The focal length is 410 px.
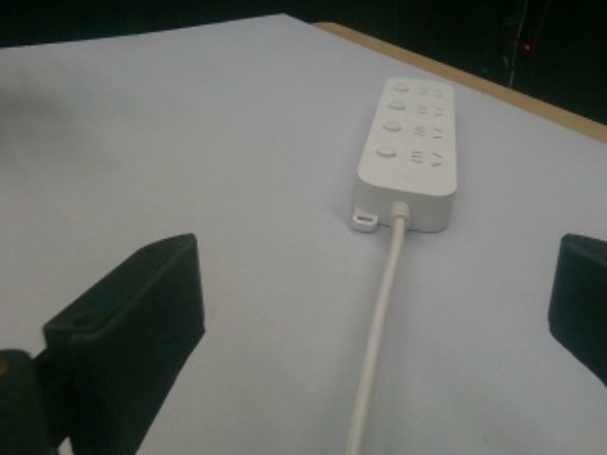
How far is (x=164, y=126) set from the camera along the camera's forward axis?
38.0cm

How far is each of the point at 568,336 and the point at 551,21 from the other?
7.173ft

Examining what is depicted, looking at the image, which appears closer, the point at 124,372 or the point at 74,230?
the point at 124,372

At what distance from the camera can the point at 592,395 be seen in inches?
7.44

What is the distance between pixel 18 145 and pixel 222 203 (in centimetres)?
18.6

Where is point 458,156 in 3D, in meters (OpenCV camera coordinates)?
(0.138, -0.063, 0.359)

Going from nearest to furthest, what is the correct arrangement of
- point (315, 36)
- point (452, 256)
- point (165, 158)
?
point (452, 256) < point (165, 158) < point (315, 36)

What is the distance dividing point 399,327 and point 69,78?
1.427ft

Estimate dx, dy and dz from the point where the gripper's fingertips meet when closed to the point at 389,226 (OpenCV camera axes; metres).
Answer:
(0.043, -0.007, 0.167)

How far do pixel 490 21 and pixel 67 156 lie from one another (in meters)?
1.877

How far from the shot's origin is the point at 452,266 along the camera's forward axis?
0.252 m

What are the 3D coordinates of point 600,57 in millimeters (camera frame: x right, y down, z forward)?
(1220, -698, 1606)

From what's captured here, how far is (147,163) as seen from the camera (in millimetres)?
329

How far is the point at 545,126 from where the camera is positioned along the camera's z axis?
1.350 feet

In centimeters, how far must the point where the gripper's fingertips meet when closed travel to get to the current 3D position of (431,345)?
12.1

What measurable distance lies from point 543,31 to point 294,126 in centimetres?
195.1

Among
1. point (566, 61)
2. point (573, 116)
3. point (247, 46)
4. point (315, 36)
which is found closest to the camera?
point (573, 116)

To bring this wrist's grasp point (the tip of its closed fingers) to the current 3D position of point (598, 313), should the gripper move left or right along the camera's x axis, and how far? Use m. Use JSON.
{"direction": "right", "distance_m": 0.042}

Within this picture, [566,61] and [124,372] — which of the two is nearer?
[124,372]

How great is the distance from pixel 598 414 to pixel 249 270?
0.190m

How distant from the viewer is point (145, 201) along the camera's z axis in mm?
292

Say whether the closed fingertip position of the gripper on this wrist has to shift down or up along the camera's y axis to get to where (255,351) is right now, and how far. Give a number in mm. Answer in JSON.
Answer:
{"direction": "down", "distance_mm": 54}

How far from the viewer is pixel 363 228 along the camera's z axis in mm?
270

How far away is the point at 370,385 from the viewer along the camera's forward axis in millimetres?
168

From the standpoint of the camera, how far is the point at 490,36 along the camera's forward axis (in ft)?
5.798

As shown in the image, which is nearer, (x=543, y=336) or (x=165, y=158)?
(x=543, y=336)

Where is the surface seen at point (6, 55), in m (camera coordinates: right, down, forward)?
(-0.339, -0.197, 0.492)
